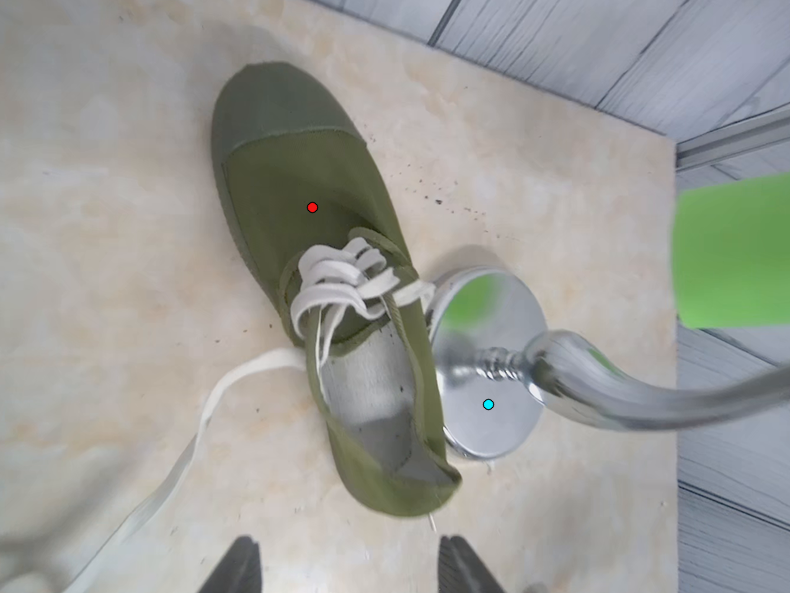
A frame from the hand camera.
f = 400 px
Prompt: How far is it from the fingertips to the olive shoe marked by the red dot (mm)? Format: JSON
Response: {"value_mm": 157}

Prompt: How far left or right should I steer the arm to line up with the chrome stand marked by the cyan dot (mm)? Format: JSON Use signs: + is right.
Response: {"right_mm": 113}

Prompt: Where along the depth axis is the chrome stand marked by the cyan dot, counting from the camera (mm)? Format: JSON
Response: {"value_mm": 300}

